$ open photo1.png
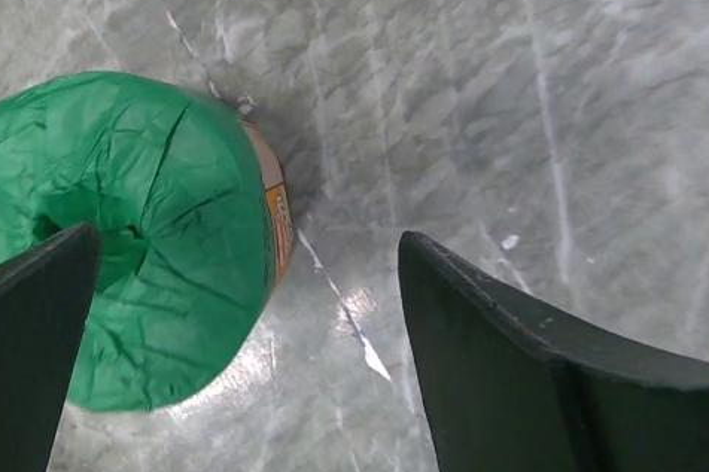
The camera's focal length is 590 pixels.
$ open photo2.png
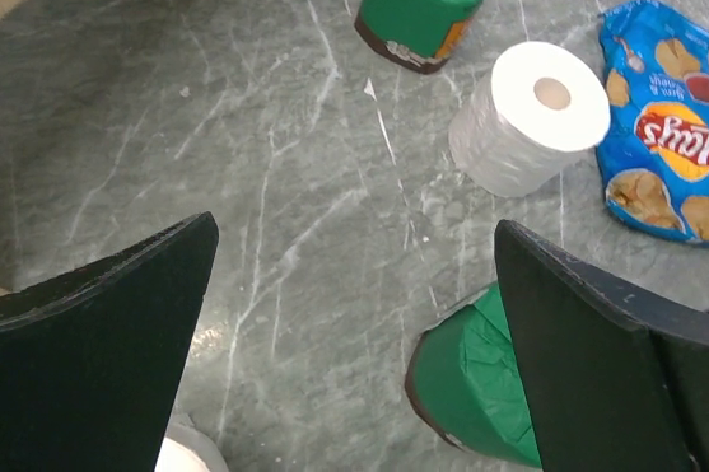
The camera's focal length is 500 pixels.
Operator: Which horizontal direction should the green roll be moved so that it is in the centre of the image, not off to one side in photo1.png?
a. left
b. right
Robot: b
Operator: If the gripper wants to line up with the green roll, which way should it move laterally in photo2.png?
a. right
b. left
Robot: a
